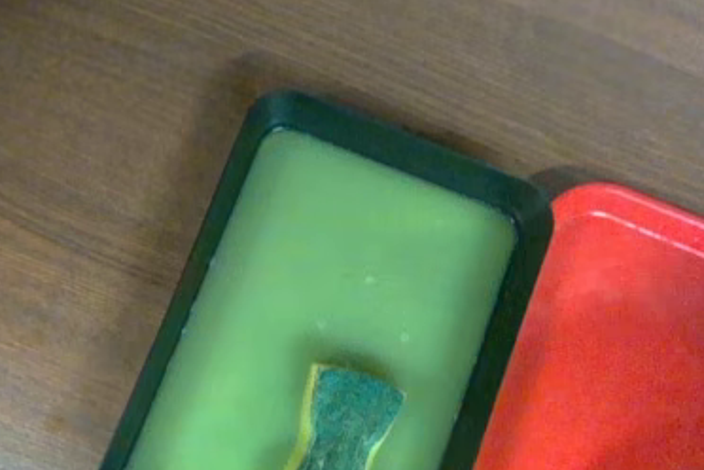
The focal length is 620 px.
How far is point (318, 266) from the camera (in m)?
0.376
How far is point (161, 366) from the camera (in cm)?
35.0
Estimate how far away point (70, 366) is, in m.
0.362
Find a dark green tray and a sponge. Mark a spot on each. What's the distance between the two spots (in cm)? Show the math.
Dark green tray: at (381, 141), depth ≈ 37.0 cm
Sponge: at (351, 402), depth ≈ 35.5 cm
Difference in the image plane ≈ 15.6 cm
Depth difference = 37.0 − 35.5 = 1.5 cm
Total distance = √(difference in the image plane² + depth difference²) = √(15.6² + 1.5²) = 15.7 cm
